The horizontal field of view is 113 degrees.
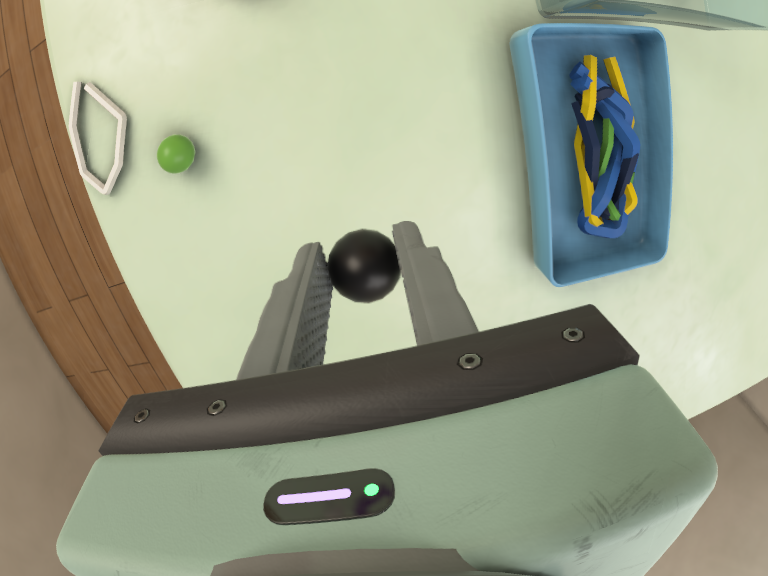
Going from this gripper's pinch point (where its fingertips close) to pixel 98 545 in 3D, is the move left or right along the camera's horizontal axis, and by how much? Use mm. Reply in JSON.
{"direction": "left", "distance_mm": 36}

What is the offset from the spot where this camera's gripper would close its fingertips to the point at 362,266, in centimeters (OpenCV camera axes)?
(0.1, 0.6, -1.6)

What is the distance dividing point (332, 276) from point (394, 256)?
3.0 centimetres

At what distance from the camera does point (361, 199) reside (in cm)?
34.9

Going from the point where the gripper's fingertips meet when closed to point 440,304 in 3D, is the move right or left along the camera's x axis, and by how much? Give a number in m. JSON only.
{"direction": "right", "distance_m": 0.026}

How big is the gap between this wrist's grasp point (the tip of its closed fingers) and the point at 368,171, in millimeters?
177

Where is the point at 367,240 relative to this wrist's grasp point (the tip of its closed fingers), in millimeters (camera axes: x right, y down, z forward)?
(3, -6, -12)

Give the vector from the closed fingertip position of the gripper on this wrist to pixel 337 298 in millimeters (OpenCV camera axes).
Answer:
(-37, 26, 210)

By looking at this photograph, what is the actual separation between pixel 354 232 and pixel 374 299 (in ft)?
0.106

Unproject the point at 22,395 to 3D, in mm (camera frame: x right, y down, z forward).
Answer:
(-1450, 431, 1048)

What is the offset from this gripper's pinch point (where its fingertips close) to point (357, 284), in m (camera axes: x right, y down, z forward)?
(-0.001, 0.014, -0.013)

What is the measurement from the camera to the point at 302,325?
0.389ft

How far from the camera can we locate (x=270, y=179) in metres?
0.335

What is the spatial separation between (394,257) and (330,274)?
30 mm

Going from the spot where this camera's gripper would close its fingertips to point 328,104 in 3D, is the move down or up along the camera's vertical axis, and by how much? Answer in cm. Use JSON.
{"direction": "up", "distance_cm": 14.2}

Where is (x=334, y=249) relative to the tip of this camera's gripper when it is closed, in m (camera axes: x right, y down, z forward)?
(-0.012, -0.002, -0.007)

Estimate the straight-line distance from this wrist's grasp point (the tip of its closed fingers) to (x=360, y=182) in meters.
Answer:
0.176

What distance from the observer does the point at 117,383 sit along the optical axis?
4.422 ft

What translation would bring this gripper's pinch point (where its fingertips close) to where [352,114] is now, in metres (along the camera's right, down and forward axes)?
(-0.016, -0.134, 0.128)

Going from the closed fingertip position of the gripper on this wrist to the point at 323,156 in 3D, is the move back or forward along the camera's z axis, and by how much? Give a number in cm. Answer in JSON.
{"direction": "forward", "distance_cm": 14.4}
